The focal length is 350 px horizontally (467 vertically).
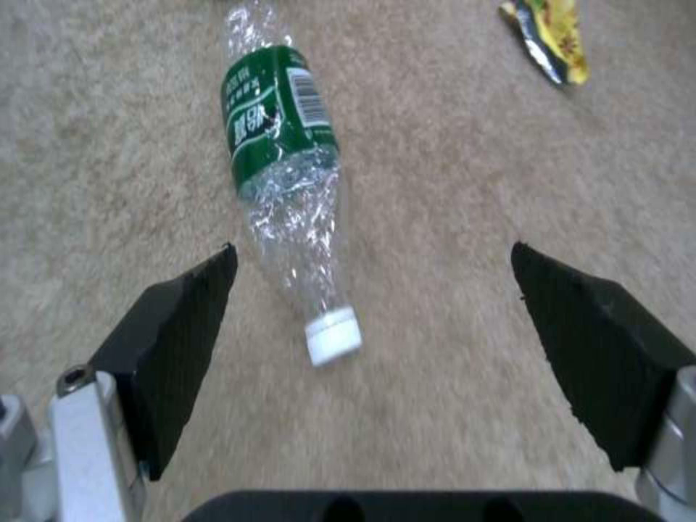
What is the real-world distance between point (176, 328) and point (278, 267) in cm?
12.3

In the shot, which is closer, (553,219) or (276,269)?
(276,269)

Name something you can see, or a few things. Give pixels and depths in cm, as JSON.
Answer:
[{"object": "bottle", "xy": [287, 173], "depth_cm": 20.1}]

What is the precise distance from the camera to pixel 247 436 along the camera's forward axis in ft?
0.60

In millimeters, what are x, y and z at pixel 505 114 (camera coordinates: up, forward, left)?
(97, 311, -141)

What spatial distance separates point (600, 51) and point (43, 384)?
52.7 cm

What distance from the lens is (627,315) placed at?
83mm

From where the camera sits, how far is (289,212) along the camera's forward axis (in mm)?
205

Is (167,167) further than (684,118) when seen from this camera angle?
No

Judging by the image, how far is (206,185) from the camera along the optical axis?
216 mm

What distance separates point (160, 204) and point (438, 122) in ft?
0.68

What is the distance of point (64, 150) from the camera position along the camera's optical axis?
7.82 inches

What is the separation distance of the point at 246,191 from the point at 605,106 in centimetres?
36.9

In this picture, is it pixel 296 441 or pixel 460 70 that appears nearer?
pixel 296 441

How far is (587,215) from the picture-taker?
0.988 feet

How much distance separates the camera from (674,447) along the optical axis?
0.07 metres

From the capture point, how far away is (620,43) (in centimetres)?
40.6

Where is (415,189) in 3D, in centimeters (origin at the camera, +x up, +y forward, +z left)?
(3.9, 25.8, -5.1)
